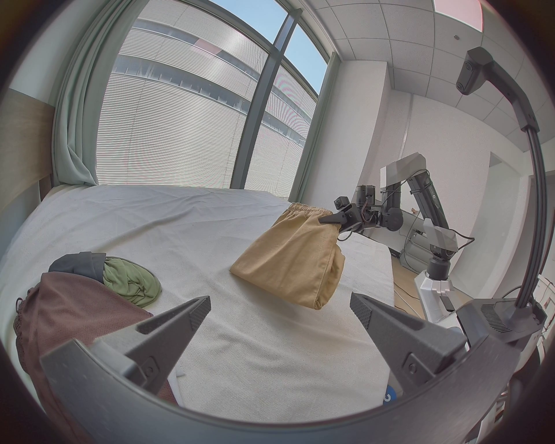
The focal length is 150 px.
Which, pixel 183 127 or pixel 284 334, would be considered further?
pixel 183 127

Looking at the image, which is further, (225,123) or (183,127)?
(225,123)

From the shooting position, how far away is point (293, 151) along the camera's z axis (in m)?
1.966

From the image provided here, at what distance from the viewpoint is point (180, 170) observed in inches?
42.05

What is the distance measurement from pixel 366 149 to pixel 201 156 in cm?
202.2

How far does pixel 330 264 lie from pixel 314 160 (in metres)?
2.189

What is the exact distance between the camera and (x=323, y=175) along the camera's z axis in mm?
2124

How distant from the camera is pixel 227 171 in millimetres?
1473

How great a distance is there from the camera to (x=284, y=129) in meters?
1.705

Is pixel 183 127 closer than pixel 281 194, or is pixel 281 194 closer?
pixel 183 127

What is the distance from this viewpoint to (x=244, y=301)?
307mm

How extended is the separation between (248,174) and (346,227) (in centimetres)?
148.3

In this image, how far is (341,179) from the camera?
1.998 metres

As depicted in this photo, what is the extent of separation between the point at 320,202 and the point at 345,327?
2.054 m

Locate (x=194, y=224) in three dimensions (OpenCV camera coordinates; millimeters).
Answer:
(-329, 8, 551)

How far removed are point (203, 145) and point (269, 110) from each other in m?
0.861

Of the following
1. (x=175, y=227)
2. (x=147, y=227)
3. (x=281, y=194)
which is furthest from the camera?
(x=281, y=194)

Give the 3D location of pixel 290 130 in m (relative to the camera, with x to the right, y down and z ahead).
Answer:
(0.167, -1.205, 1.780)

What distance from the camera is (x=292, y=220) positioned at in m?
0.363

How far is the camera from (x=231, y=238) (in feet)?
1.779

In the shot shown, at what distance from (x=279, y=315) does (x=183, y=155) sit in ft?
4.272

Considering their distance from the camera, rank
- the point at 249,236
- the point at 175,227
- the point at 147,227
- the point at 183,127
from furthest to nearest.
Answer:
the point at 183,127 > the point at 249,236 > the point at 175,227 > the point at 147,227

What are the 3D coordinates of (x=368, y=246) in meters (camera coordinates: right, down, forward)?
(0.611, 0.163, 0.909)
